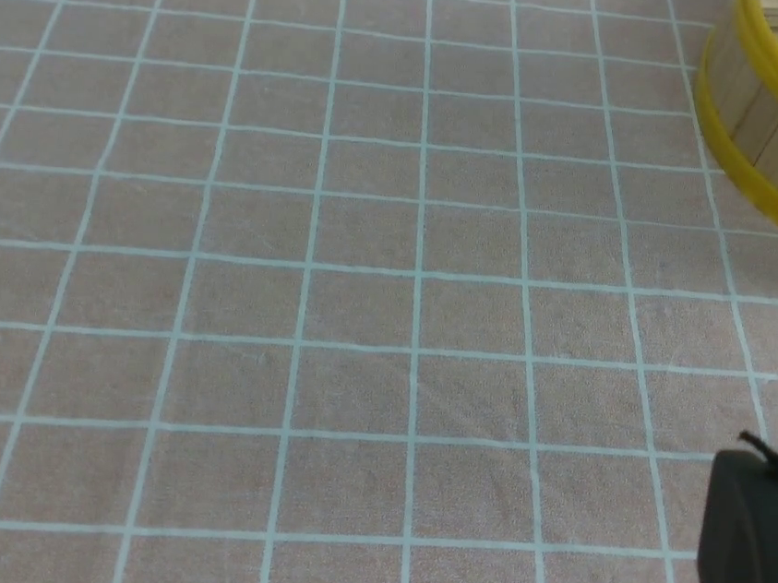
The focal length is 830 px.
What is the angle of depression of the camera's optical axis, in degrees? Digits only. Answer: 55
